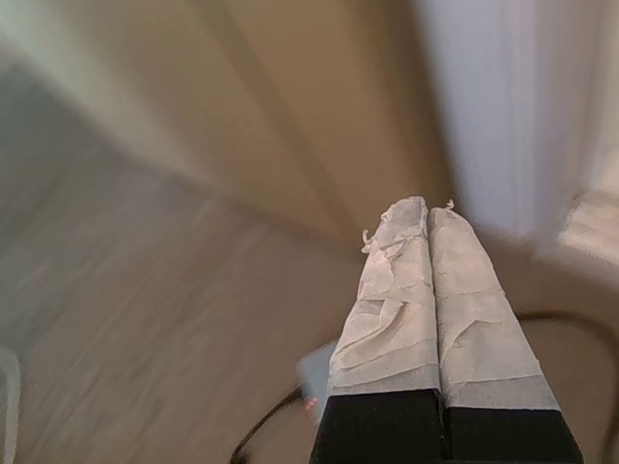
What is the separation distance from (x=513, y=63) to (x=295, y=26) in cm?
20.5

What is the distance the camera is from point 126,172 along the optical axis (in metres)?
1.207

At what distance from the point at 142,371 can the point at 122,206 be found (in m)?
0.382

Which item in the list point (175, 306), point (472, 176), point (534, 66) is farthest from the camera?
point (175, 306)

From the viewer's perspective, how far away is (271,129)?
645 millimetres

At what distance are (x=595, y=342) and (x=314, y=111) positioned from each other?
1.738 ft

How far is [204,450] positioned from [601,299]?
659 millimetres

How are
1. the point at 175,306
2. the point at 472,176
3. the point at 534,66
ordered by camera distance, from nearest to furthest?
the point at 534,66, the point at 472,176, the point at 175,306

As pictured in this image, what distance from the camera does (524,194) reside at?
2.159 feet

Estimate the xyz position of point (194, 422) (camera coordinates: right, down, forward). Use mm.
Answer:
(-183, 310, 871)

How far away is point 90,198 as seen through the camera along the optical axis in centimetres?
120.4

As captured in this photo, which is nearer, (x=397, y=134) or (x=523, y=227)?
(x=397, y=134)

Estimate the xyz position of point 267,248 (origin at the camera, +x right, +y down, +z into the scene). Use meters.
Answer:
(-0.073, 0.031, 0.984)

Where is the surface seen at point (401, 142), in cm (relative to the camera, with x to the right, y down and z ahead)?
(8.7, -8.3, 48.4)

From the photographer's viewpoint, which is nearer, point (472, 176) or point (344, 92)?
point (344, 92)

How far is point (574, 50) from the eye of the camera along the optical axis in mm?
427

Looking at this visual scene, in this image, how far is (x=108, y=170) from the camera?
1.229 m

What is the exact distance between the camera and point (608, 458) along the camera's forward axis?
25.39 inches

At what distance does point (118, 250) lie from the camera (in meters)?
1.101

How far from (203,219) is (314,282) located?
0.283 m

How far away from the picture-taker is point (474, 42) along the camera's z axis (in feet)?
1.553

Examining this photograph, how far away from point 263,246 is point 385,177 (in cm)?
45.9

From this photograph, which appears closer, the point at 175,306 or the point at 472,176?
the point at 472,176
